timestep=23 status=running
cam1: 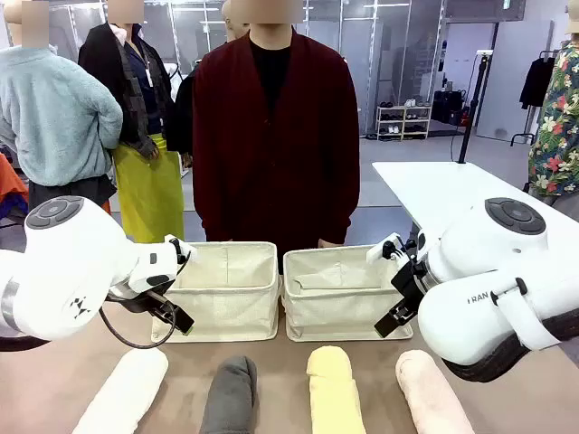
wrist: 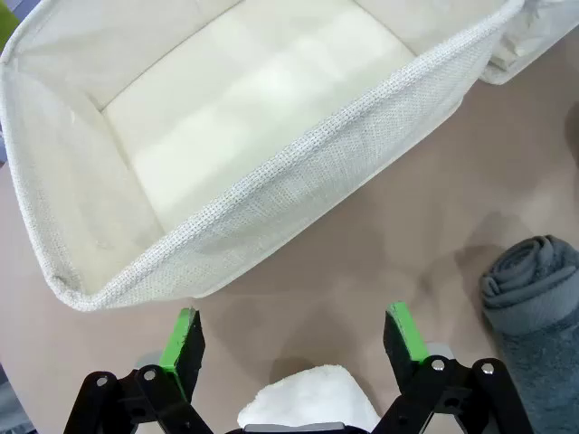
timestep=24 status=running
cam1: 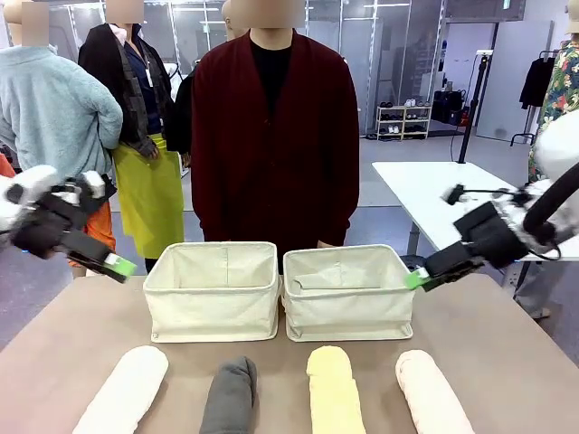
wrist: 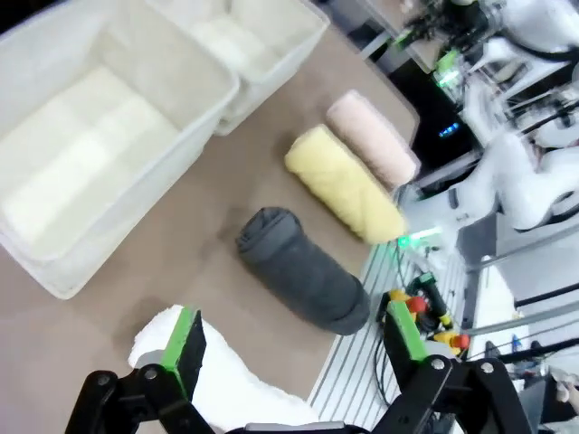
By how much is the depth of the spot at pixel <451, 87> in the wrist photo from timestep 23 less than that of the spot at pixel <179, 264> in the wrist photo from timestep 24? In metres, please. 0.223 metres
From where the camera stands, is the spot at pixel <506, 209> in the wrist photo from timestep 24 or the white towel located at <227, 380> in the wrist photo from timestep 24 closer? the white towel located at <227, 380> in the wrist photo from timestep 24
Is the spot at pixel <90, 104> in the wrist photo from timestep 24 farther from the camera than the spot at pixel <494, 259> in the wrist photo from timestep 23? yes
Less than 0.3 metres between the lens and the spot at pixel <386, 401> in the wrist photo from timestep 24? no
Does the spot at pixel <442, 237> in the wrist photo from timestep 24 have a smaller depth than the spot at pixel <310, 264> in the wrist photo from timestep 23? no
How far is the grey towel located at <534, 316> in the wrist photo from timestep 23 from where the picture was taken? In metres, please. about 0.151 metres
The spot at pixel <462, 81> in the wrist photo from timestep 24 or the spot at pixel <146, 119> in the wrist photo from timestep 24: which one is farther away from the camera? the spot at pixel <462, 81> in the wrist photo from timestep 24
